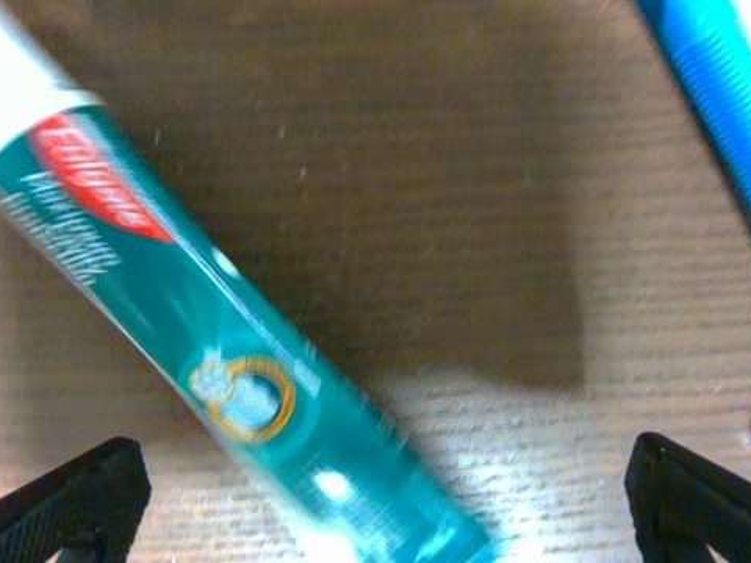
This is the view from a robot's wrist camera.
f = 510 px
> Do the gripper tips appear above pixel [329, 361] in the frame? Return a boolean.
false
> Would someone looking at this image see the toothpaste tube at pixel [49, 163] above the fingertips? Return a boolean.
true
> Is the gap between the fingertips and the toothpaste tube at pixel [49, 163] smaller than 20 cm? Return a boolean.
true
